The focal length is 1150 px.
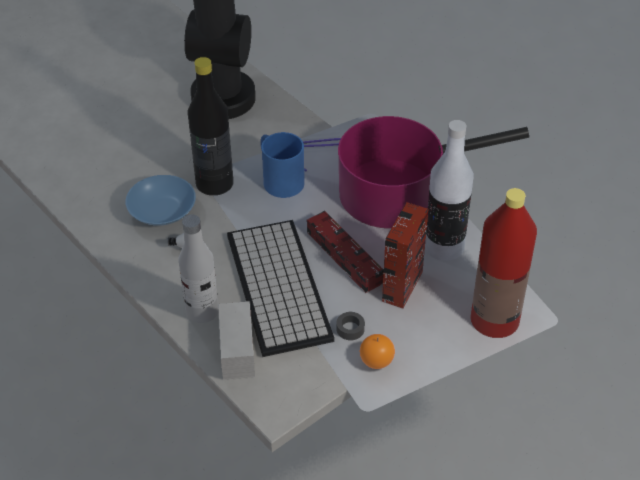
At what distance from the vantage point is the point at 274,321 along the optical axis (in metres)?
2.030

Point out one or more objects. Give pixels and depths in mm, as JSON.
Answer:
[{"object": "box", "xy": [404, 255], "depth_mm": 1969}, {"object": "bowl", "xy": [160, 199], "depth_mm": 2261}]

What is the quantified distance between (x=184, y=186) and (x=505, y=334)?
694 mm

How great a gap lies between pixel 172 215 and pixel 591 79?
2022 mm

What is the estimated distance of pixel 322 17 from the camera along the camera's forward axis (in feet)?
13.255

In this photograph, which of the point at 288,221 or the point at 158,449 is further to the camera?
the point at 158,449

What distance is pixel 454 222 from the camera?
2.077 m

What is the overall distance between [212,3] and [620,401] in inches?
57.89

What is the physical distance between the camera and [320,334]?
79.13 inches

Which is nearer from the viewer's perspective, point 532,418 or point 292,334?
point 292,334

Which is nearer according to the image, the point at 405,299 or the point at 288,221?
the point at 405,299

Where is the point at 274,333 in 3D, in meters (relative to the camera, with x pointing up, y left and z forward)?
(-0.164, 0.080, 2.012)

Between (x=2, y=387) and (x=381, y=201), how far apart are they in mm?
1306

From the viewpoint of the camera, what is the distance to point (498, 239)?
73.10 inches

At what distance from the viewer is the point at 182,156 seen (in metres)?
2.352

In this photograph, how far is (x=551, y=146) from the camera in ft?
11.719

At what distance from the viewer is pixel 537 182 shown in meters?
3.462

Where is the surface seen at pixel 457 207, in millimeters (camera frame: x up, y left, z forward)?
(58, -245, 2050)
